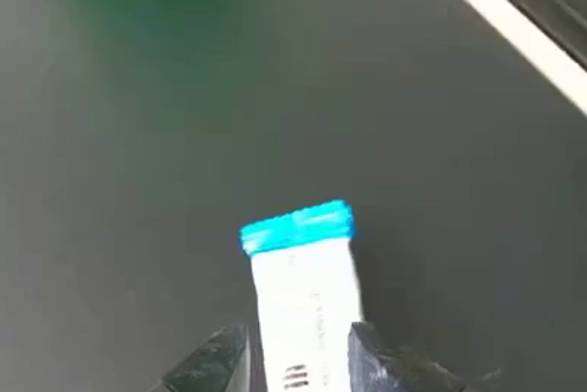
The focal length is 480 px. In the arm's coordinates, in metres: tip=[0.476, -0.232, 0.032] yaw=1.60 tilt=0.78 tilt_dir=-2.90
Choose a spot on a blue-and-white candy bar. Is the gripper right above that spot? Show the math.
Blue-and-white candy bar: at (304, 362)
Spot straight below the gripper: (313, 365)
Offset right in the picture ~ -0.002 m
Offset up in the picture ~ 0.001 m
Picture right, in the arm's axes = (cos(yaw), sin(yaw)) = (cos(1.60), sin(1.60)) = (-0.029, 1.000)
Picture up, in the arm's axes = (-sin(yaw), cos(yaw)) = (-1.000, -0.029)
Move = offset right * picture right + offset up * picture up = -0.002 * (-0.029, 1.000) + 0.001 * (-1.000, -0.029) = (-0.001, -0.002) m
New position = tip + move = (0.476, -0.232) + (-0.001, -0.002) = (0.475, -0.234) m
Distance to move = sqrt((-0.001)**2 + (-0.002)**2) = 0.002 m
Lined up (within 0.02 m)? 0.002 < 0.02, so yes
